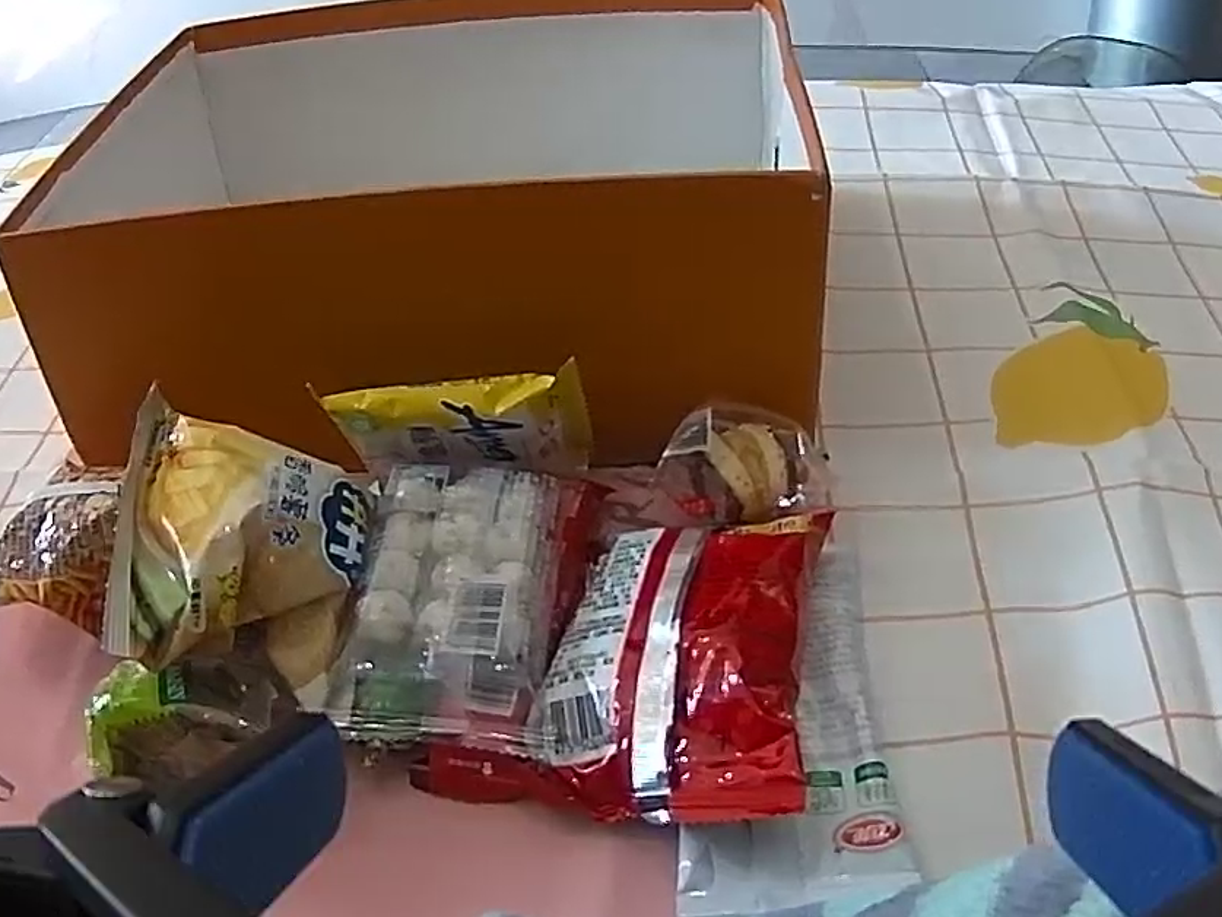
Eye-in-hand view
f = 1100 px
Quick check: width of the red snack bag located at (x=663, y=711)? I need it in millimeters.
Approximately 70 millimeters.
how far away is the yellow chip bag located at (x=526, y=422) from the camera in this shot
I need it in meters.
I'd say 0.350 meters.
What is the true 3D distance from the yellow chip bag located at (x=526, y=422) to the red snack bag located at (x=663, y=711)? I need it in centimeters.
Just about 11.1 centimeters.
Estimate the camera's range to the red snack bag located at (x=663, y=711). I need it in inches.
It's 11.3 inches away.
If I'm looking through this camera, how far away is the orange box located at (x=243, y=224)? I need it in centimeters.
That's 32.8 centimeters.
